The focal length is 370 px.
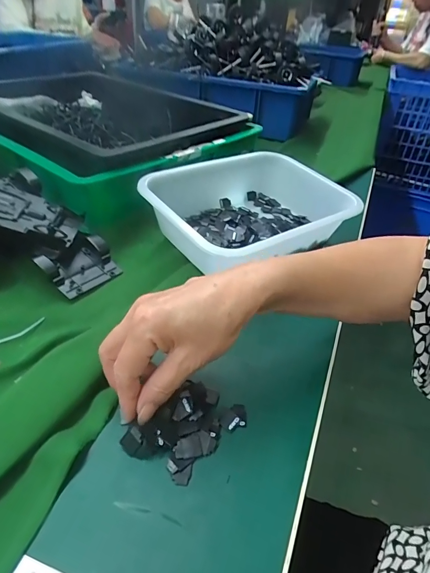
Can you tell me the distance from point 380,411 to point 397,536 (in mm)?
875

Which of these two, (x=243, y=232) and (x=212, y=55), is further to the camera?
(x=212, y=55)

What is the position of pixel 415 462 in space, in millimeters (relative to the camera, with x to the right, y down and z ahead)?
(554, 489, 1022)

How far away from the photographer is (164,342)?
0.248 meters

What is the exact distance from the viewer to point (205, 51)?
0.813 meters

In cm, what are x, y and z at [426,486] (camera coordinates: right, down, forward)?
(56.2, 53.1, 97.9)

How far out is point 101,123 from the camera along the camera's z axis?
2.167 ft

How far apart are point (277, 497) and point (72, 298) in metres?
0.261

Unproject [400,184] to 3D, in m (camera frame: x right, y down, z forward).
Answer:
(0.812, -0.449, 1.615)

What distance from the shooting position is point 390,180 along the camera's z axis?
1.630 meters

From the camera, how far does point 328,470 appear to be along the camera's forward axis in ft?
3.335

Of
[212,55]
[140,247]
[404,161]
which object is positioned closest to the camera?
[140,247]

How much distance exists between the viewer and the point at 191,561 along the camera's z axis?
0.214 m

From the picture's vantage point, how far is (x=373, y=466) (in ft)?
3.360

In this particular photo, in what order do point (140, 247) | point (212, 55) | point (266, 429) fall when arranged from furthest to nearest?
1. point (212, 55)
2. point (140, 247)
3. point (266, 429)

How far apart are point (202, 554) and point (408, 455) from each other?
1.037 meters

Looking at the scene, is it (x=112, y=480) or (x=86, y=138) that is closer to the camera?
(x=112, y=480)

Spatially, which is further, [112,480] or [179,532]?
[112,480]

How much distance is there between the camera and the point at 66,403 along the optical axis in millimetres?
276

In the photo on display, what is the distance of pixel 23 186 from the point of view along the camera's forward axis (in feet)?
1.426

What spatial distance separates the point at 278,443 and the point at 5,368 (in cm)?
22.7

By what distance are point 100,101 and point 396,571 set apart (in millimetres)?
920

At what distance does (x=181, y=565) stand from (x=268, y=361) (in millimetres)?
164
